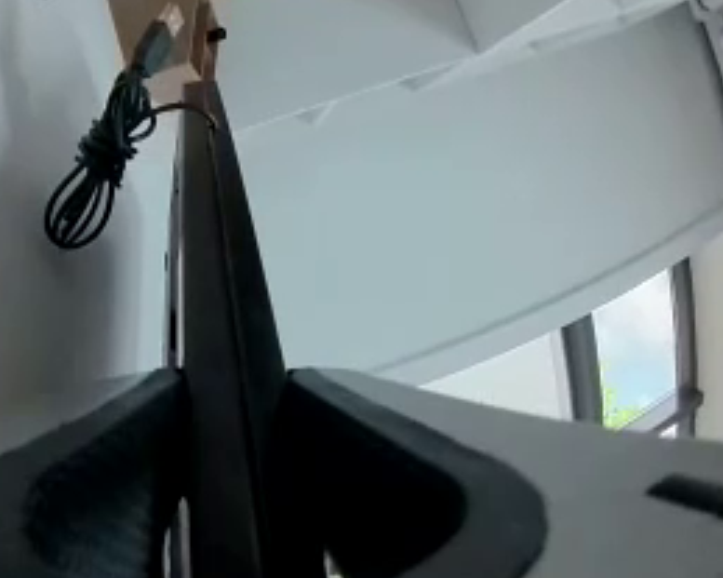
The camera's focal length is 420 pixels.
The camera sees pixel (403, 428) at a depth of 9.2 centimetres.
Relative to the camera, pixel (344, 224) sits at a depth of 126.4 centimetres.
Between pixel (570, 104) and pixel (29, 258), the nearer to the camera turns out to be pixel (29, 258).
